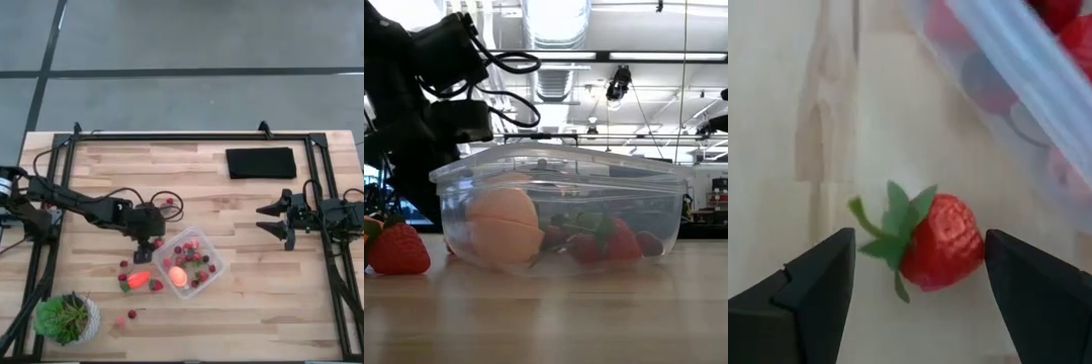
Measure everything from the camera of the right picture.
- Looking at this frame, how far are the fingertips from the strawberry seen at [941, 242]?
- ~13mm
